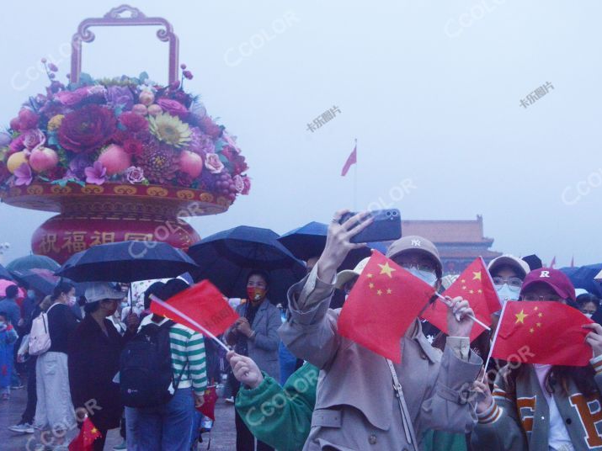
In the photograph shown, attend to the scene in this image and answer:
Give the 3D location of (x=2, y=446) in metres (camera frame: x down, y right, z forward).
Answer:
(2.56, -3.47, 8.48)

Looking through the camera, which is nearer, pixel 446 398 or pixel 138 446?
pixel 446 398

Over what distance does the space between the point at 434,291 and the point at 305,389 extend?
2.06 feet

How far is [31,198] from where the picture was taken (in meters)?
8.95

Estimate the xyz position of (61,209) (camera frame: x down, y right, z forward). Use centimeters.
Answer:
(-21, -309, 941)

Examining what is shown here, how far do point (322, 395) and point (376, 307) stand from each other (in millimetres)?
366

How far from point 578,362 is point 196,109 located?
687 cm

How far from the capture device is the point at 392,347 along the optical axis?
2524 mm

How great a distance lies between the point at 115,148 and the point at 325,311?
653cm

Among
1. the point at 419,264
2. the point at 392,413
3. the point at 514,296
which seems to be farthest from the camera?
the point at 514,296

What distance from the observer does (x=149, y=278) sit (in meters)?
6.34

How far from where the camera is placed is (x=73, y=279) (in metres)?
6.21

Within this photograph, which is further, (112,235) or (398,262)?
(112,235)

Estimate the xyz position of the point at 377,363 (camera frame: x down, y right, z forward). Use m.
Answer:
(0.49, 0.27, 2.58)

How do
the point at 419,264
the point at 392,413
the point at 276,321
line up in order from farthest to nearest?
the point at 276,321
the point at 419,264
the point at 392,413

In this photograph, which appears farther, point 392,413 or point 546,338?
point 546,338

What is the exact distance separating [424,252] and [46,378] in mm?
5768

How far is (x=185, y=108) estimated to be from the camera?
9077 millimetres

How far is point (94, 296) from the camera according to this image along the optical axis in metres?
6.07

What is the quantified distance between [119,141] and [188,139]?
83 cm

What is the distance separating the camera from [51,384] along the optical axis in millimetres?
7523

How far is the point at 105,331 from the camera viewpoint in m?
6.04

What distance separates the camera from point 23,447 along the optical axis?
27.5 ft
